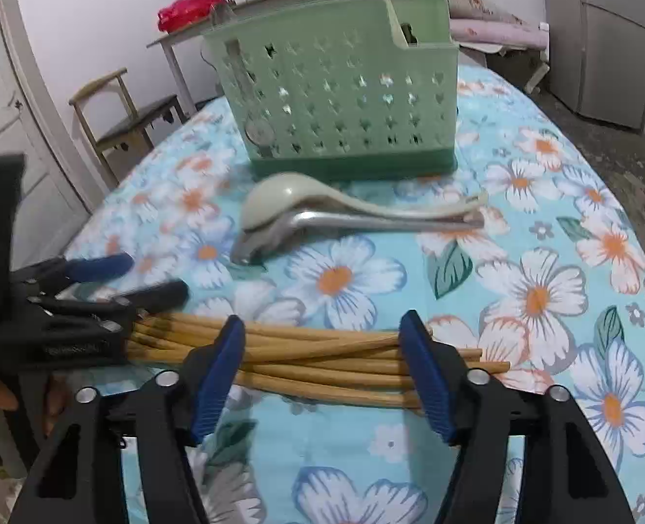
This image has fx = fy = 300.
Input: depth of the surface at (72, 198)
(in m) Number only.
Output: 1.286
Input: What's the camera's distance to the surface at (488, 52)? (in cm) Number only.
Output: 116.6
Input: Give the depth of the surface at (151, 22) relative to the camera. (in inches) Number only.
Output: 48.1
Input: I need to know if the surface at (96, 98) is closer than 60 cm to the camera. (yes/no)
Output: no
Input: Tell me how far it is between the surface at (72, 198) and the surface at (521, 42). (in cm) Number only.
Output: 284.4
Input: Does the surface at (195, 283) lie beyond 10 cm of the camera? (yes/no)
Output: yes
